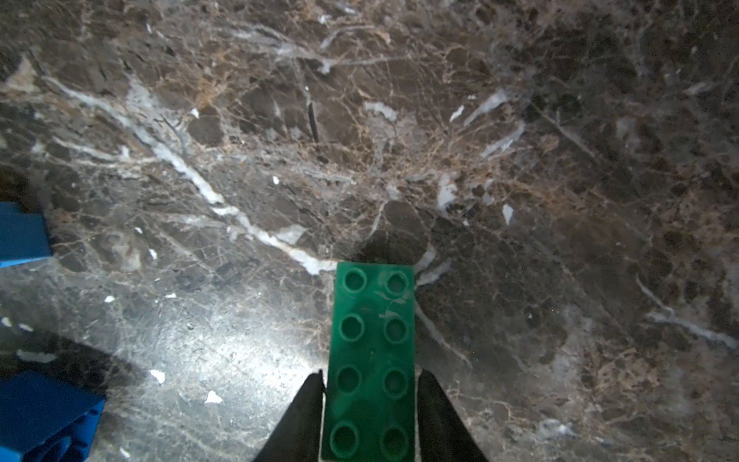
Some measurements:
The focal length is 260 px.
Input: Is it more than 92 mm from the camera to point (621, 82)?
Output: Yep
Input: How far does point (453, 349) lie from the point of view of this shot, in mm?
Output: 126 mm
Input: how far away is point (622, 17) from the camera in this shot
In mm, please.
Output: 120 mm
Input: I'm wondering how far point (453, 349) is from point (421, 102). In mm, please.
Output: 111 mm
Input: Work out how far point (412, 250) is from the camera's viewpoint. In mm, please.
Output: 124 mm
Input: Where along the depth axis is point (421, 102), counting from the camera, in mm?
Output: 121 mm
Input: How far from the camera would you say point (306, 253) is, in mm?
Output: 123 mm
